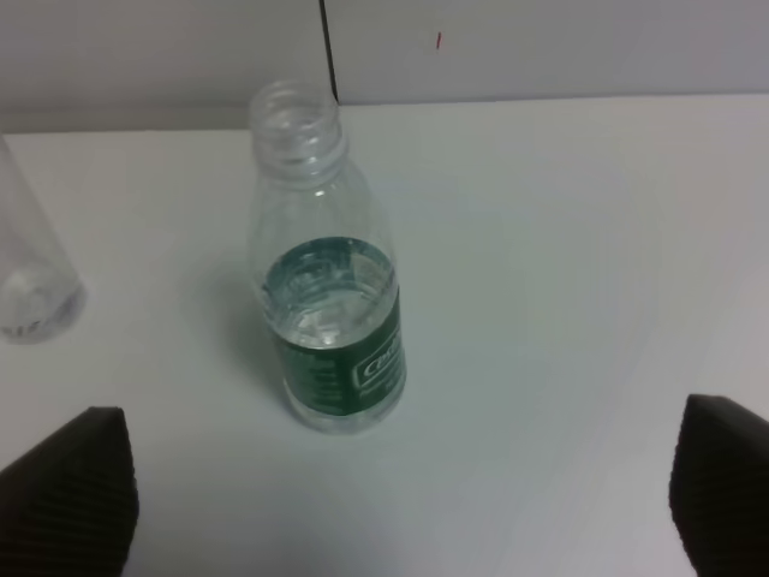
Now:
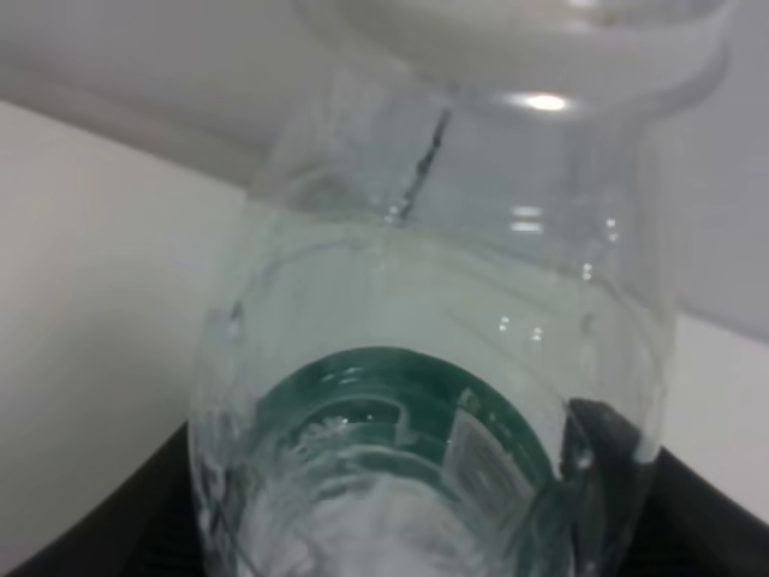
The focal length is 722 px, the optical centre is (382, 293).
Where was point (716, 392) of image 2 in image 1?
[568, 142]
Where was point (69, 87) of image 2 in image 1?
[95, 111]
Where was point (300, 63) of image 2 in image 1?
[227, 35]
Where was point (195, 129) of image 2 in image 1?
[182, 106]
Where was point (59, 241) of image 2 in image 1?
[128, 197]
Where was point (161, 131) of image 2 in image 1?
[162, 116]
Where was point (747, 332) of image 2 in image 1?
[588, 98]
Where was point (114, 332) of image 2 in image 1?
[178, 232]
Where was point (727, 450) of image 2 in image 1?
[578, 172]
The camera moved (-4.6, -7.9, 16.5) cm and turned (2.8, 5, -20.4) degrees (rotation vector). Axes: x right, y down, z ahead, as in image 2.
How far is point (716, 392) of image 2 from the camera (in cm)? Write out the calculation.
In image 1: (568, 142)
Lens distortion: small
Without the rotation = (568, 142) rotated by (-2.8, -5, 20.4) degrees = (536, 242)
Disparity in x = 536 - 716 = -180 px
Pixels from centre = 536 - 382 = 154 px
Depth = (focal length * move right - pixels from centre * move ahead) / disparity = (722 * (-4.6) - 154 * 16.5) / (-180) = (-3321.2 - 2541) / (-180) = -5862.2 / (-180) = 32.6 cm
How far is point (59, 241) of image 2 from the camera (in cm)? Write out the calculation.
In image 1: (128, 197)
Lens distortion: small
Without the rotation = (128, 197) rotated by (-2.8, -5, 20.4) degrees = (104, 134)
Disparity in y = 134 - 241 = -107 px
Pixels from centre = 134 - 293 = -159 px
Depth = (focal length * move down - pixels from centre * move ahead) / disparity = (722 * (-7.9) - (-159) * 16.5) / (-107) = (-5703.8 - (-2623.5)) / (-107) = -3080.3 / (-107) = 28.8 cm
